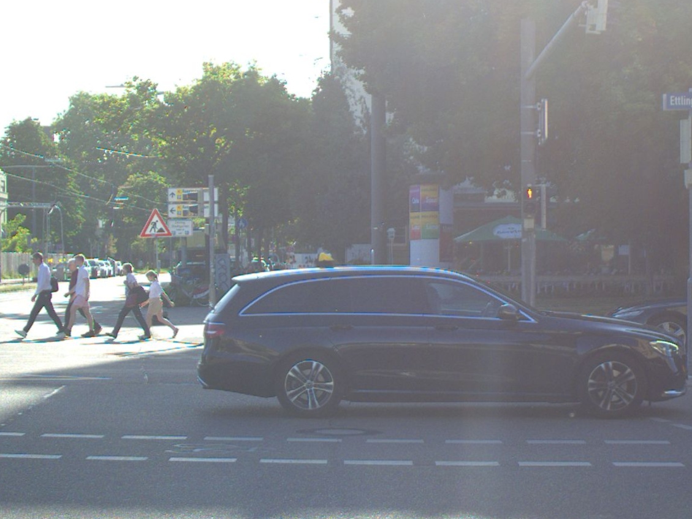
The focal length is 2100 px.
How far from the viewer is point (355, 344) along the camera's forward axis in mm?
20293

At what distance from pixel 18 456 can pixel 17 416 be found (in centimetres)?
377

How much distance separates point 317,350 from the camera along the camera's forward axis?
20.4 metres

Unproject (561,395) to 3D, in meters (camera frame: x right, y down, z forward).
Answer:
(2.09, 1.31, 20.34)

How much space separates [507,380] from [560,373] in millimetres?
523

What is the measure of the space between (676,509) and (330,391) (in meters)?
6.96

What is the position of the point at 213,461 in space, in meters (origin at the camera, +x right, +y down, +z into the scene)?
(-1.04, 1.57, 16.39)

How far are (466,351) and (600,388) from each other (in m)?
1.37

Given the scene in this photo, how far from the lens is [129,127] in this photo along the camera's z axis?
79.1 metres

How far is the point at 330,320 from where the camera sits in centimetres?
2042

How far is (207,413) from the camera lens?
67.4 feet

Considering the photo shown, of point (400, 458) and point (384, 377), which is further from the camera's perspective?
point (384, 377)

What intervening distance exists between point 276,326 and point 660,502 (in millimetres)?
6856

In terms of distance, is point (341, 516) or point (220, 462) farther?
point (220, 462)

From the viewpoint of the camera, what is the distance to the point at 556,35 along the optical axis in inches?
1742

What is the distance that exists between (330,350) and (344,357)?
161mm

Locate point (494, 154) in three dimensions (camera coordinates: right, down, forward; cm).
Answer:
(324, -227, 4570)

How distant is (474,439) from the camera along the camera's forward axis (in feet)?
60.6

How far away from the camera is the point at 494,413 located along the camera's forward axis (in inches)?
828

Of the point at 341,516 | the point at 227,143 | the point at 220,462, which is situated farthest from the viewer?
the point at 227,143

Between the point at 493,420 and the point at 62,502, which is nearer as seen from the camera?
the point at 62,502

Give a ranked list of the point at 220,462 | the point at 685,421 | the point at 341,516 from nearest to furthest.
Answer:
the point at 341,516
the point at 220,462
the point at 685,421

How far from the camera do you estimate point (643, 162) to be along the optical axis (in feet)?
159
